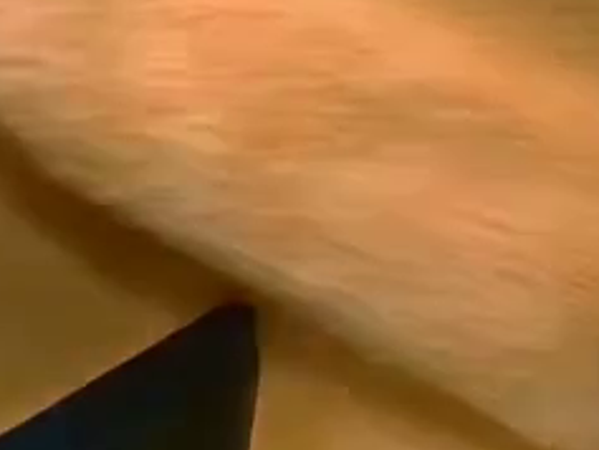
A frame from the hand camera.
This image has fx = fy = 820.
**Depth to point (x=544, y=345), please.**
10.6 cm.

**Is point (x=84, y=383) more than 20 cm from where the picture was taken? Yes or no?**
No.

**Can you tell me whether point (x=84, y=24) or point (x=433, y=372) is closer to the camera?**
Point (x=84, y=24).

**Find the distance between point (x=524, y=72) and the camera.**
10.0 cm.

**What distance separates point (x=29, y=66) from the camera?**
8.7 cm.

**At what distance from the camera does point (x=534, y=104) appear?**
10.0 cm.

